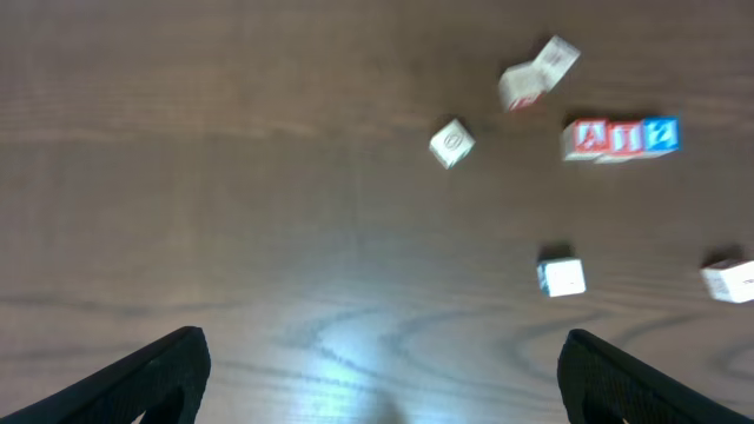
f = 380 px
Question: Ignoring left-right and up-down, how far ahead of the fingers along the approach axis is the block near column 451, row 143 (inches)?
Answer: 11.4

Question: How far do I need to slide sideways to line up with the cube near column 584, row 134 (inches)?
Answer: right 7.5

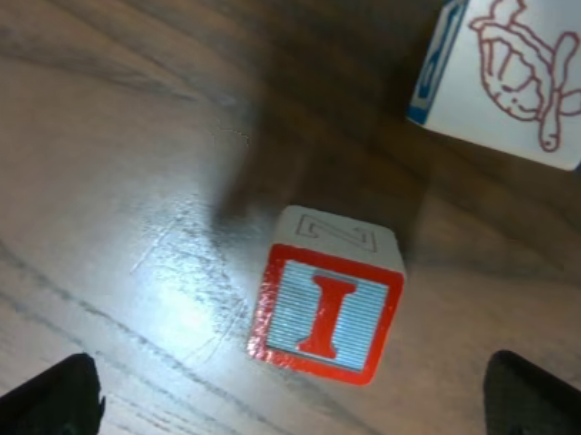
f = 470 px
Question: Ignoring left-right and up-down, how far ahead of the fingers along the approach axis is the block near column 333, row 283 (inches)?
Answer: 0.5

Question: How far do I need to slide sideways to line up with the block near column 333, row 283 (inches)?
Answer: right 0.4

